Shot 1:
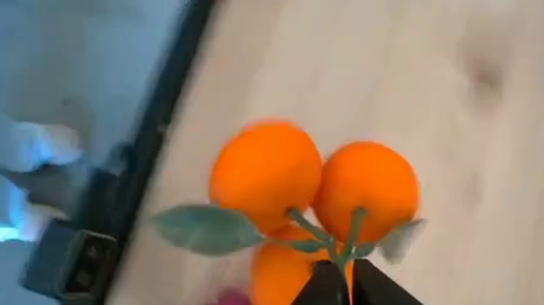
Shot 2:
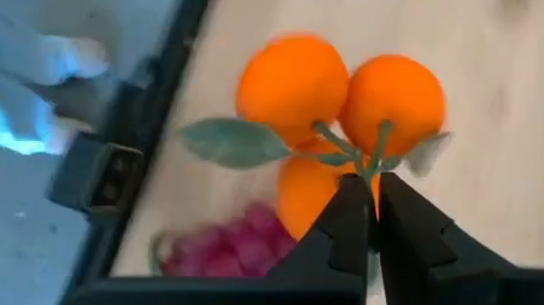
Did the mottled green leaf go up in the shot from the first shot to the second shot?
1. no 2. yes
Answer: 2
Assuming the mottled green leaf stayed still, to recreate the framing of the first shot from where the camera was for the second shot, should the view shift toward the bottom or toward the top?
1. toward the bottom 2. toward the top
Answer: 2
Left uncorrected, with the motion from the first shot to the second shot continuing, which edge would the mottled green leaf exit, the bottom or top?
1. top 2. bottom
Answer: 1
